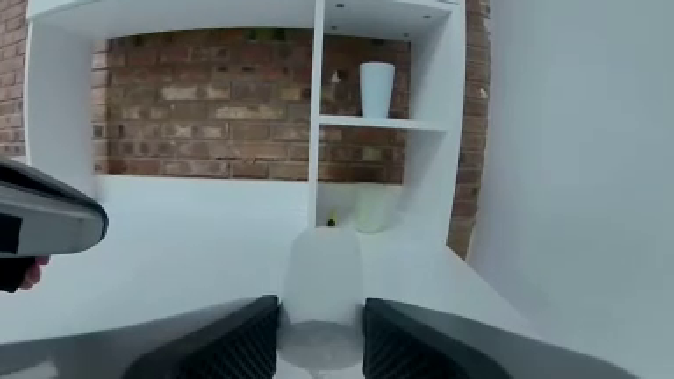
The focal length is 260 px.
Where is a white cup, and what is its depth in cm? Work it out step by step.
Position in the image: (374, 90)
Endpoints: (377, 62), (377, 120)
Span in pixels = 120 - 62 = 58 px
Actual span ≈ 12.6 cm
Distance = focal length × actual span / span in pixels = 260 × 12.6 / 58 = 56.5 cm
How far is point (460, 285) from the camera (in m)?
0.39
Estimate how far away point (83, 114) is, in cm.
63.0
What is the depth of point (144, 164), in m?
0.78
